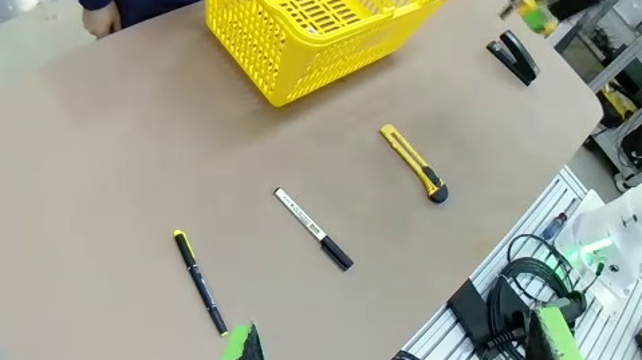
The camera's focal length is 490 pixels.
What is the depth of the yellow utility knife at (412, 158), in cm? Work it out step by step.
Real span ~ 14.3 cm
Edges: (388, 124), (443, 200)
Span in the image = sqrt((443 - 388)**2 + (200 - 124)**2) = 94 px
Distance = focal length * real span / span in the image = 490 * 14.3 / 94 = 74.5 cm
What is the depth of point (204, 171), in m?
0.595
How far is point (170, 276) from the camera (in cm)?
51.8
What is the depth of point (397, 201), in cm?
69.2
